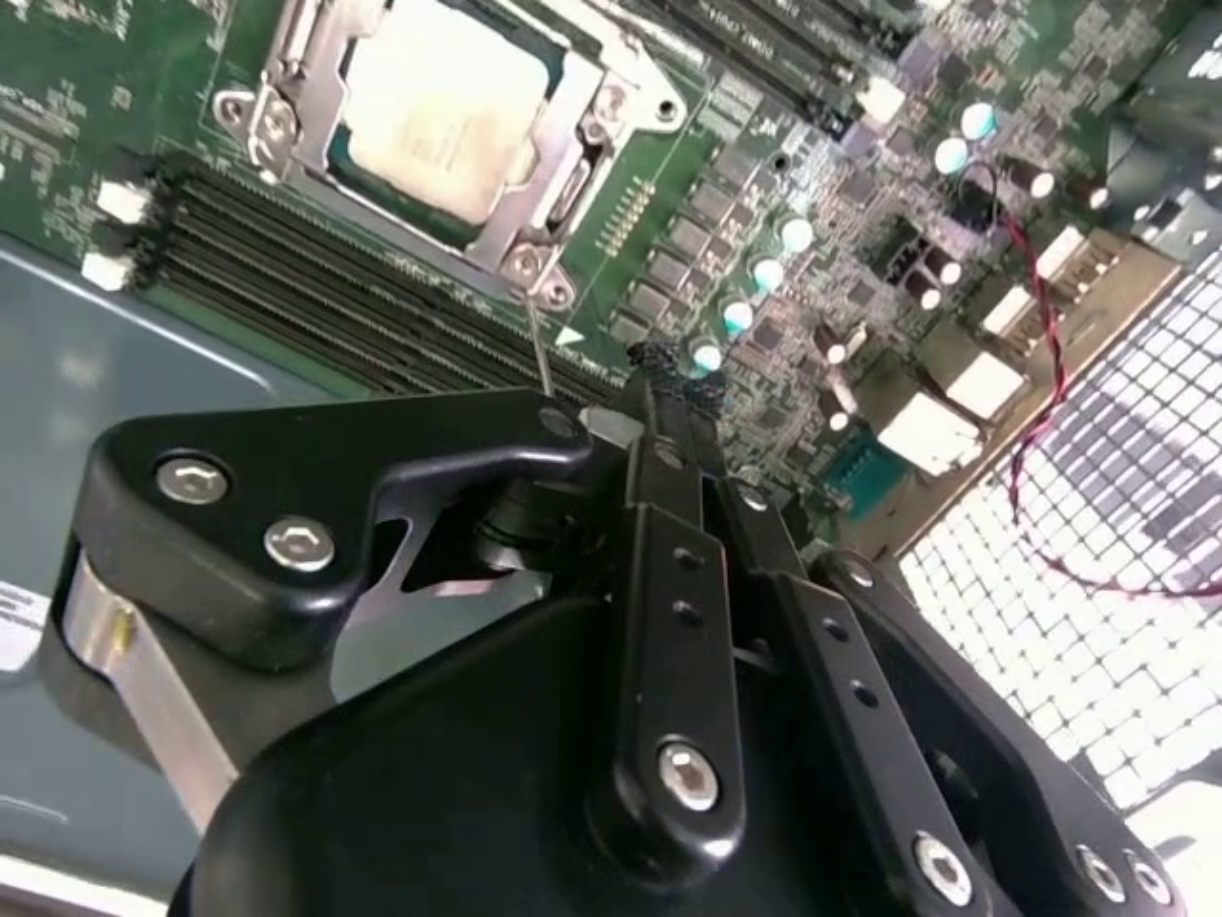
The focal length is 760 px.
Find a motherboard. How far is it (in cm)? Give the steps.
Pixel: (379, 191)
Edges: (77, 263), (1108, 263)
Apparent span = 1108 - 77 = 1031 px
Actual span ≈ 26.3 cm
Depth = focal length * actual span / apparent span = 760 * 26.3 / 1031 = 19.4 cm
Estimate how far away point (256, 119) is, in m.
0.187
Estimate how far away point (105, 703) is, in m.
0.079
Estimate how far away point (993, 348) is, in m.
0.198
